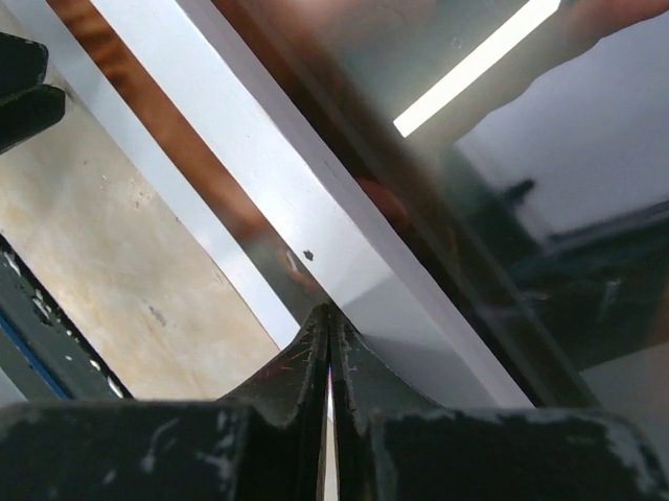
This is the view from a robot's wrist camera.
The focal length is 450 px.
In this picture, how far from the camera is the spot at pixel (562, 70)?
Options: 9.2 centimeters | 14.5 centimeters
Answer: 9.2 centimeters
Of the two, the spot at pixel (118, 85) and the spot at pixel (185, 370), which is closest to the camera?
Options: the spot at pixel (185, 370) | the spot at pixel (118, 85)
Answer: the spot at pixel (118, 85)
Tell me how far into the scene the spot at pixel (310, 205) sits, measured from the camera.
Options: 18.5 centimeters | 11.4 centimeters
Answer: 11.4 centimeters
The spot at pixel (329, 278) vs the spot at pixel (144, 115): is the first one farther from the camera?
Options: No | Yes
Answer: No
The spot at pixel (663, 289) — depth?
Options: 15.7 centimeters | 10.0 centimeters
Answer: 10.0 centimeters
